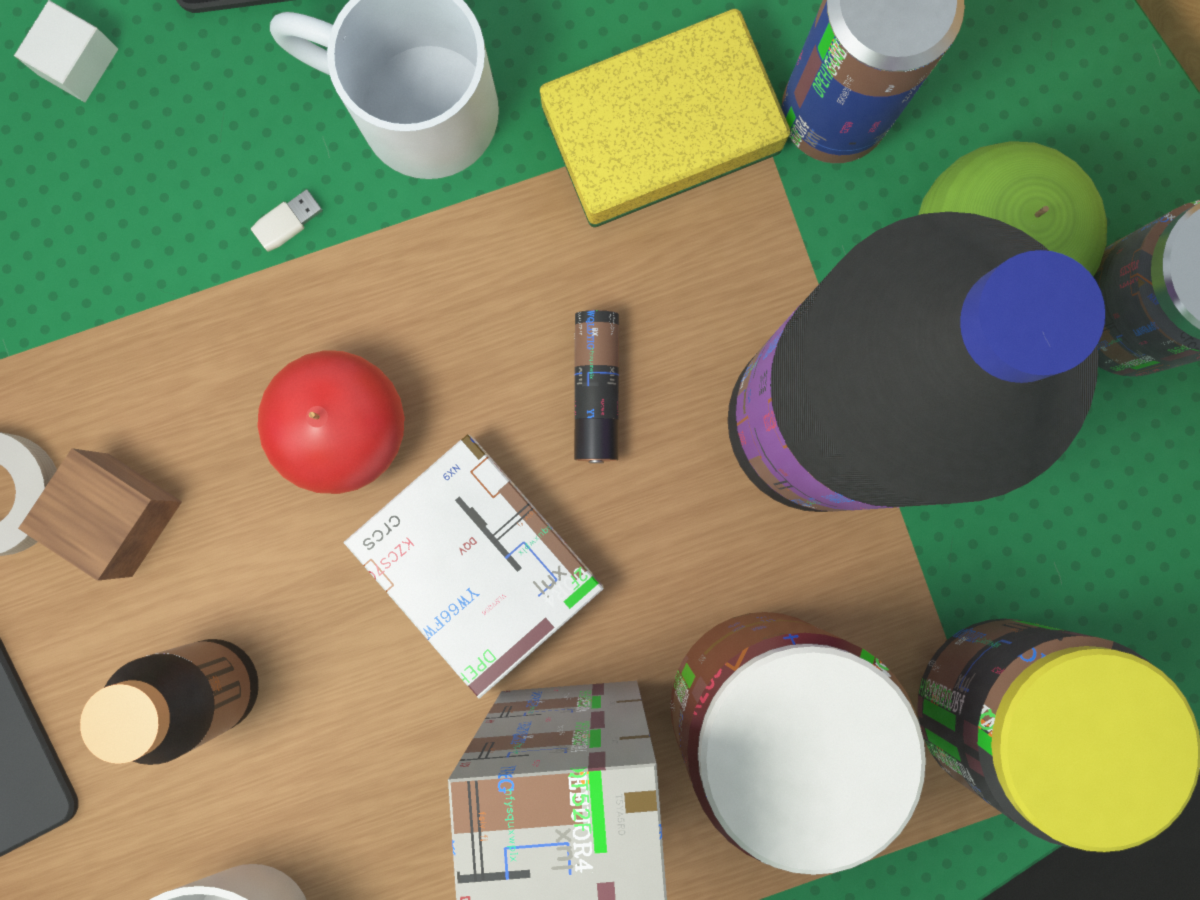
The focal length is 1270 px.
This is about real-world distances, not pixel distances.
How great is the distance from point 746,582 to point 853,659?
14.6 cm

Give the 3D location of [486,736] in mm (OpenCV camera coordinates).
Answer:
(-42, 106, 472)

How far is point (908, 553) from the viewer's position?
610mm

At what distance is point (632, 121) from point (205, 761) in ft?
1.187

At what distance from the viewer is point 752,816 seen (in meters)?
0.461

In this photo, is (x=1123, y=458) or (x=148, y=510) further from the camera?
(x=1123, y=458)

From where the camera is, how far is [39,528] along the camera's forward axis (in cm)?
56.8

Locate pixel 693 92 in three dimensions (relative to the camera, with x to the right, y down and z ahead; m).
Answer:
(0.043, -0.166, 0.592)

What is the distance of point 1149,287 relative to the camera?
525 millimetres

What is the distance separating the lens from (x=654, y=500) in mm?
611

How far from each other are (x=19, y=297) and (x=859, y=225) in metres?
0.409

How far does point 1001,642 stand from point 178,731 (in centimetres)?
34.2

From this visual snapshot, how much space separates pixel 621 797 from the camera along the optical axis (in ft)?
1.289

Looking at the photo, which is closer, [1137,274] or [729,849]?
[1137,274]

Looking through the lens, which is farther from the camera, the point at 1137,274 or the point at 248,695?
the point at 248,695

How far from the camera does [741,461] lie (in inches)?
23.58

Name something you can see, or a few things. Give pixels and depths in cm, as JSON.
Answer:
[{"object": "box", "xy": [559, 799], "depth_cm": 39.3}, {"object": "jar", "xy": [1061, 732], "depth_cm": 48.4}]

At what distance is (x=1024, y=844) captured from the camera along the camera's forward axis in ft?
1.975
